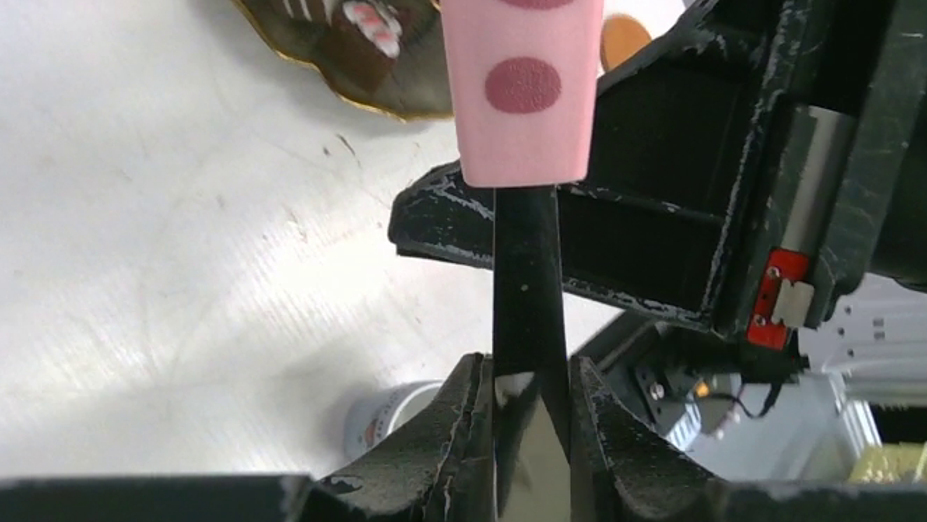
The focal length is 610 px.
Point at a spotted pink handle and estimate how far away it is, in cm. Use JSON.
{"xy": [522, 65], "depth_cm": 8.8}
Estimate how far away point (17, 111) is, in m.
0.304
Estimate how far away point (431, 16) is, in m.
0.435
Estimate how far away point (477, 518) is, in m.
0.074
